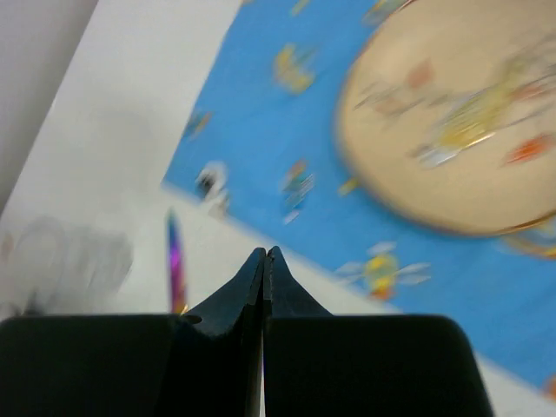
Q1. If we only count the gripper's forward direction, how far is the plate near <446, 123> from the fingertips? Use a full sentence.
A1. Counting only the direction the gripper points, the plate near <446, 123> is ahead of the jaw tips by 5.6 in.

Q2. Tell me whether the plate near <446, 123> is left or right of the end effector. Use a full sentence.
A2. In this image, the plate near <446, 123> sits on the gripper's right.

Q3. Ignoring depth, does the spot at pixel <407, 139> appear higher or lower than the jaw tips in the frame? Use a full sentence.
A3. The spot at pixel <407, 139> is higher in the frame.

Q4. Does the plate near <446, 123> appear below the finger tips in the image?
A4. No.

